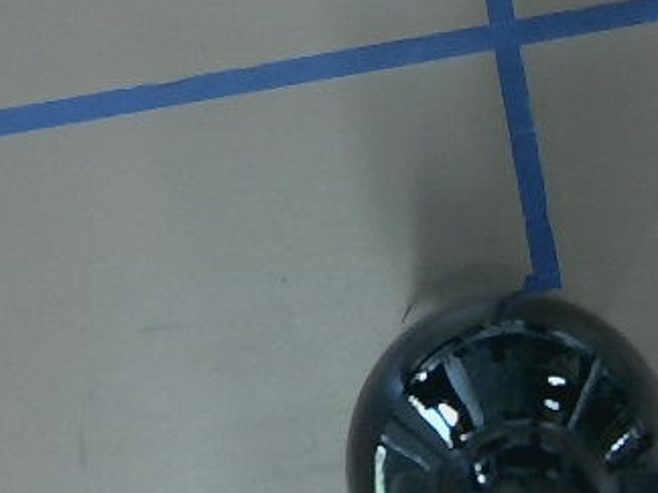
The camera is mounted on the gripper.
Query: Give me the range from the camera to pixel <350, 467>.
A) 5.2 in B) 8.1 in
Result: B
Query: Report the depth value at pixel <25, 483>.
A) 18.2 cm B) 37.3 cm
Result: B
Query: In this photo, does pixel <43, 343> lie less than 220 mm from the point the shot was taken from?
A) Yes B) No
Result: B
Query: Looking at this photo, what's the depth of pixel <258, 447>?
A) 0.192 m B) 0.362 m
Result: B
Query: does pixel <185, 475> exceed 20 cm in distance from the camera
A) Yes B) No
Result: A
